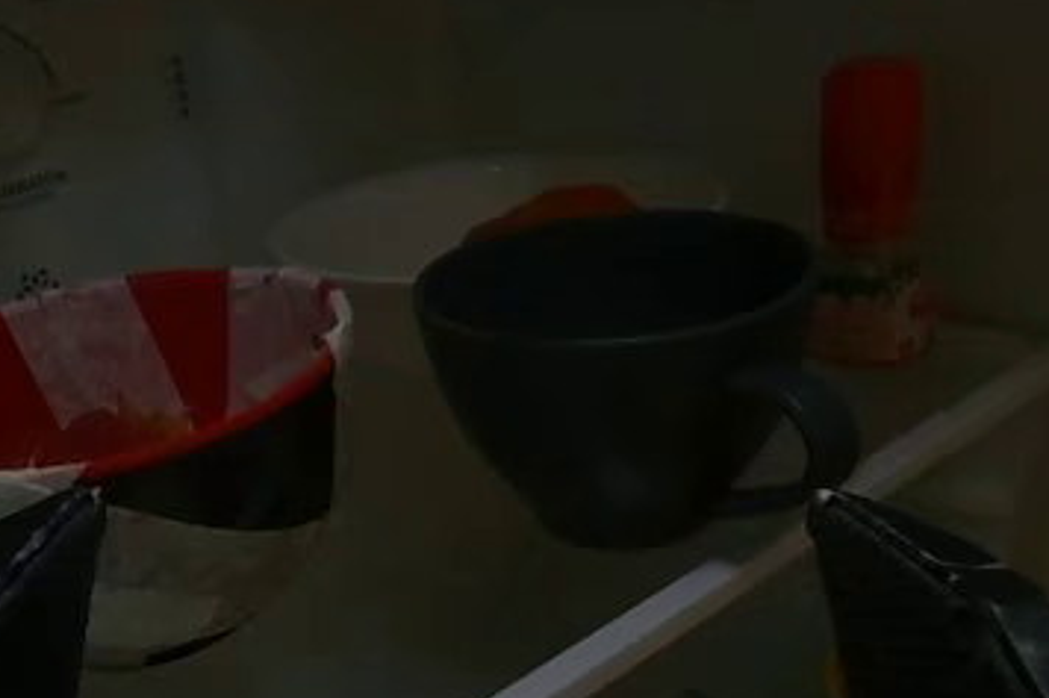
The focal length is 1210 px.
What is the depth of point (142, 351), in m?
0.334
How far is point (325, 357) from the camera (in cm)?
25.8
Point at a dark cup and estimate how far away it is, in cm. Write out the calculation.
Position in the image: (576, 407)
Endpoints: (459, 421), (805, 332)
Apparent size = √((805 − 459)² + (421 − 332)²) = 357 px
Actual size ≈ 8.1 cm
Distance from the camera = focal length × actual size ÷ apparent size = 1210 × 8.1 ÷ 357 = 27.5 cm
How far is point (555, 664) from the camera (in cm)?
25.3
